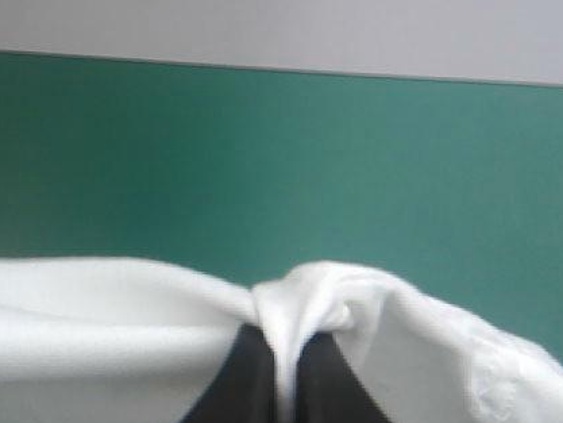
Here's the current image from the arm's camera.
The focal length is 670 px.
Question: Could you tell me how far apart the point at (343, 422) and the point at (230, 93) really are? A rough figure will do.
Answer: 58 centimetres

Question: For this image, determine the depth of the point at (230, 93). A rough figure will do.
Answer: 64 centimetres

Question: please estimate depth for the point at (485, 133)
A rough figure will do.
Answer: 60 centimetres

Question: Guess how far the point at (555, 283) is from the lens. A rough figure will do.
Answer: 53 centimetres

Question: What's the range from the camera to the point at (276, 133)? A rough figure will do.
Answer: 62 centimetres

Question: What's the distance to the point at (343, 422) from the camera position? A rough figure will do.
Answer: 9 centimetres

